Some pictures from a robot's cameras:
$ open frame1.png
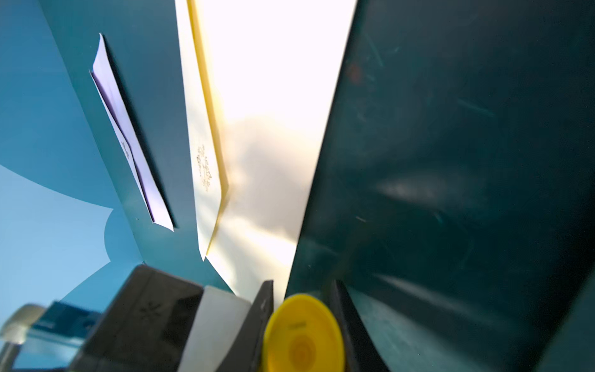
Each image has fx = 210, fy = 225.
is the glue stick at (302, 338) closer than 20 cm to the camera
yes
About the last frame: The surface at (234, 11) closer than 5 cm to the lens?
no
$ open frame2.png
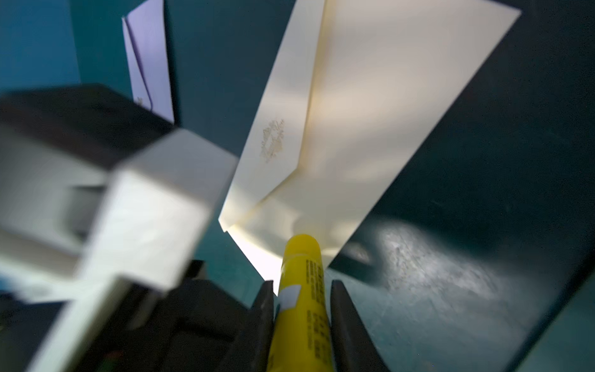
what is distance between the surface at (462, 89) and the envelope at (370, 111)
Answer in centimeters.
4.3 cm
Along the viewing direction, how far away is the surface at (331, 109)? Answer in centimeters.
13.5 cm
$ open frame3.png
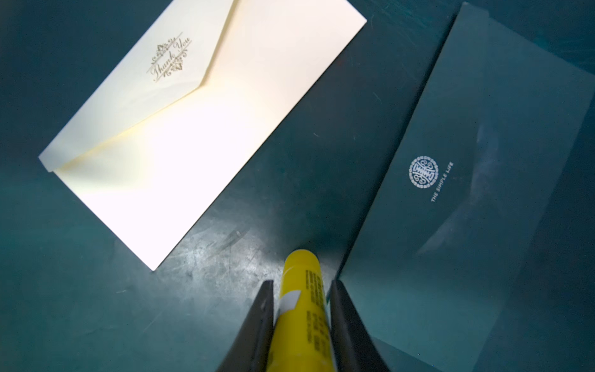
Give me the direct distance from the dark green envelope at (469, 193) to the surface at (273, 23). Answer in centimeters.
17.9 cm
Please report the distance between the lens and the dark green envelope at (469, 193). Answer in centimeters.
15.2 cm
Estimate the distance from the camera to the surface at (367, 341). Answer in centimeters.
7.1 cm
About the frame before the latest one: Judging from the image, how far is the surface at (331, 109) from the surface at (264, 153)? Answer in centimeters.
6.6 cm
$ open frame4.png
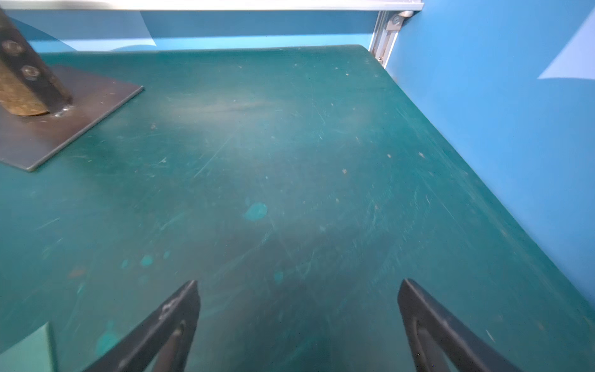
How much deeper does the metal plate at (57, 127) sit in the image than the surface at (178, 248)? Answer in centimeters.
5.7 cm
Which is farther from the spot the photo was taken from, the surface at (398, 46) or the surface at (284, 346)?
the surface at (398, 46)
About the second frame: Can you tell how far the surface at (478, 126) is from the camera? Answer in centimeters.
9.9 cm
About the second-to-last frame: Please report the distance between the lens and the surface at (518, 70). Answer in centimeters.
14.9 cm
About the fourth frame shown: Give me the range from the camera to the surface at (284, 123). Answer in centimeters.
27.1 cm
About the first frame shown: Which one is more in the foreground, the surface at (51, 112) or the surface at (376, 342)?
the surface at (376, 342)
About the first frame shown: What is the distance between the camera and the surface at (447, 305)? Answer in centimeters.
7.7 cm
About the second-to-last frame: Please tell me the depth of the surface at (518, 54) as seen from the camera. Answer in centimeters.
14.9 cm
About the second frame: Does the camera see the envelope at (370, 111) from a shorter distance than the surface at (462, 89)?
no
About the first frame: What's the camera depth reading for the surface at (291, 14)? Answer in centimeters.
7.6 cm
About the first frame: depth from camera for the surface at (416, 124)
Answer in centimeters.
6.4 cm
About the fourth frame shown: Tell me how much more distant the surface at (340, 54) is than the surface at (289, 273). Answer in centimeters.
23.0 cm
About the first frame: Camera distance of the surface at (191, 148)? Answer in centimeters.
16.7 cm
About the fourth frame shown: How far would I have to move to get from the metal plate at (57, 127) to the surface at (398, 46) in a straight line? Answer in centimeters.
51.5 cm
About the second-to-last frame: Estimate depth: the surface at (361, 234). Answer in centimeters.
15.3 cm
